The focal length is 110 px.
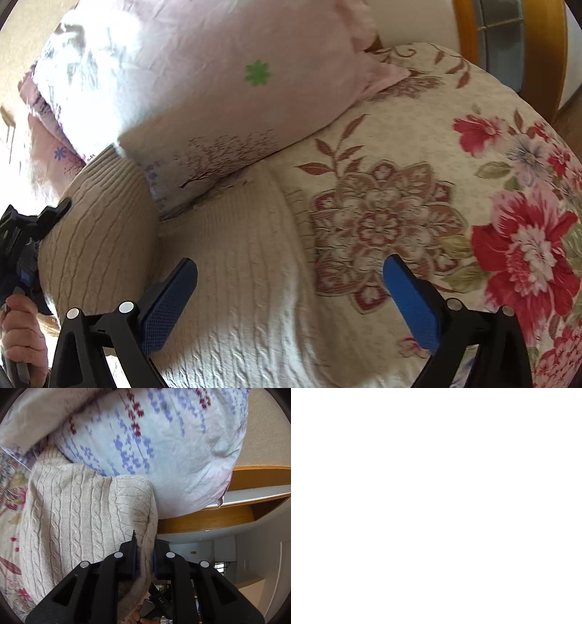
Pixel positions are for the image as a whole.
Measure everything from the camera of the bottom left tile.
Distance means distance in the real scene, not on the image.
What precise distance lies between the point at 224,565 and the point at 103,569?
4027mm

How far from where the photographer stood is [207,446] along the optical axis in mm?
138

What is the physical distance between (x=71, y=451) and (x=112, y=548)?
0.145m

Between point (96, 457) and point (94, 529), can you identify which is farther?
point (96, 457)

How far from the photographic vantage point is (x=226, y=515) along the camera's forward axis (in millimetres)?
1181

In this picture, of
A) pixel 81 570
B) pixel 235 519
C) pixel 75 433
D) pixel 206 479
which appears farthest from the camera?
pixel 235 519

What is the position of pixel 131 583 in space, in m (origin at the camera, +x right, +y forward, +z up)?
(-0.012, 0.077, -0.064)

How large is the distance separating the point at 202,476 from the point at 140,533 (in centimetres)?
16.4

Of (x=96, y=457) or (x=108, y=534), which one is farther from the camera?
(x=96, y=457)

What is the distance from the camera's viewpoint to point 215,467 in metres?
0.178

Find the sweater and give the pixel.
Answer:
(76, 515)

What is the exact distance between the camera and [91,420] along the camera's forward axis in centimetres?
9.5

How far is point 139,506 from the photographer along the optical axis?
0.393 ft

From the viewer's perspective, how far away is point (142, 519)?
0.374 feet

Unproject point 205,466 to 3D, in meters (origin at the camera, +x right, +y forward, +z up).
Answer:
(0.110, 0.173, 0.073)

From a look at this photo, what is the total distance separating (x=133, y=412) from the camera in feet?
0.306

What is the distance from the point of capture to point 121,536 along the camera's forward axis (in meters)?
0.106

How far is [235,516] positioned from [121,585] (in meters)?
1.594
